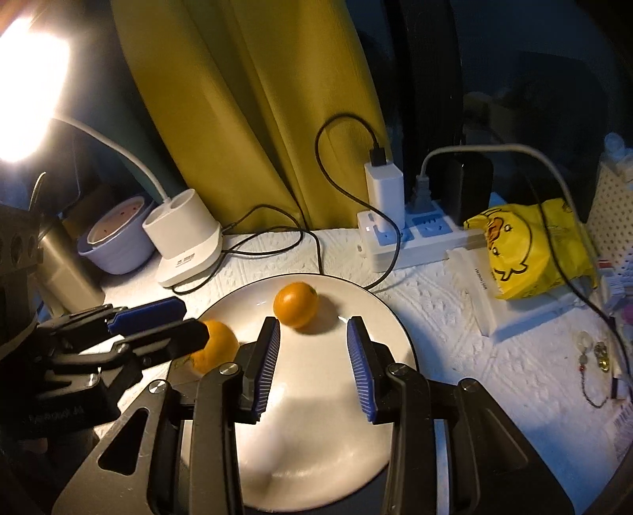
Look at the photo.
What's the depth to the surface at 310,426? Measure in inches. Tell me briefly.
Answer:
Estimated at 5.1 inches.
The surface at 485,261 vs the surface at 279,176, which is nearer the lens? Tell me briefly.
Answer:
The surface at 485,261 is nearer the lens.
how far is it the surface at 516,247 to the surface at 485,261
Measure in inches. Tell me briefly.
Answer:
Close to 1.6 inches.
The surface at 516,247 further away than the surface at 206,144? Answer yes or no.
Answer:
No.
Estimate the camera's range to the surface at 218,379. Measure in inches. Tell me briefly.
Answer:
It's roughly 2.8 inches from the lens.
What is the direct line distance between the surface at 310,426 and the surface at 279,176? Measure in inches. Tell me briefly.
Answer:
Just about 9.5 inches.
